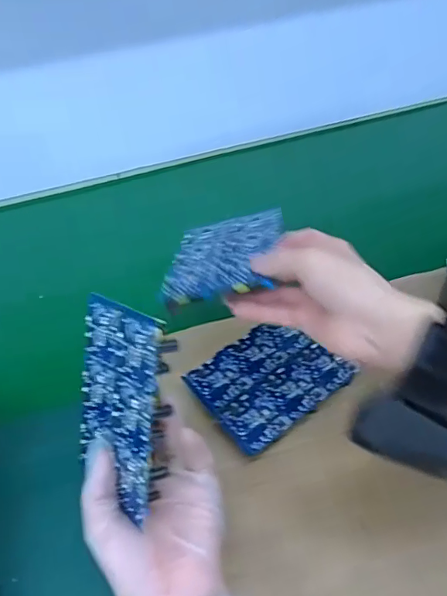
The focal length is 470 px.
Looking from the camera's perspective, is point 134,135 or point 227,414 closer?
point 227,414

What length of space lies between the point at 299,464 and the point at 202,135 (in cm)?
107.3

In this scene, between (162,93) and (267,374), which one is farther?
(162,93)

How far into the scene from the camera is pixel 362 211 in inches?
43.36

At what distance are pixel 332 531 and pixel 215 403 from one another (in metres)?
0.131

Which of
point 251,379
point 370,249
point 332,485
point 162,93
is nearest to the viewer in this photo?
point 332,485

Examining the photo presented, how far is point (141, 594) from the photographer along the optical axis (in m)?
0.273

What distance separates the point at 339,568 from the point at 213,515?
106 mm

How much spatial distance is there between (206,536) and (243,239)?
9.11 inches

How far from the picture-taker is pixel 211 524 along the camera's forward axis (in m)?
0.298

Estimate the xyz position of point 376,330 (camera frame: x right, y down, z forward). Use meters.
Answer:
(0.092, 0.019, 0.281)

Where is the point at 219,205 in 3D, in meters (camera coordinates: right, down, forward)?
(-0.012, -0.254, 1.278)

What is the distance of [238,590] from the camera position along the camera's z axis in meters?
0.324

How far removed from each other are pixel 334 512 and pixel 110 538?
0.166m

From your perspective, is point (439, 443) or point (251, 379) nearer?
point (439, 443)

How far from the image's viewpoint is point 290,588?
325 mm

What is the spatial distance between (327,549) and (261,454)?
0.264 ft

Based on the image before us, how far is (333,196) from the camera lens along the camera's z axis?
1129 millimetres

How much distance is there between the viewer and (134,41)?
3.919ft

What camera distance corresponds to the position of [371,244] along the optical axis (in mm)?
1118

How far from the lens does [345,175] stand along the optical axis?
1.091 meters

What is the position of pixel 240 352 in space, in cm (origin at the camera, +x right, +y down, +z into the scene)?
(1.5, 5.0, 43.0)

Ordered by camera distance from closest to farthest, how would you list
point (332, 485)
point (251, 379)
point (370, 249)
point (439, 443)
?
1. point (439, 443)
2. point (332, 485)
3. point (251, 379)
4. point (370, 249)
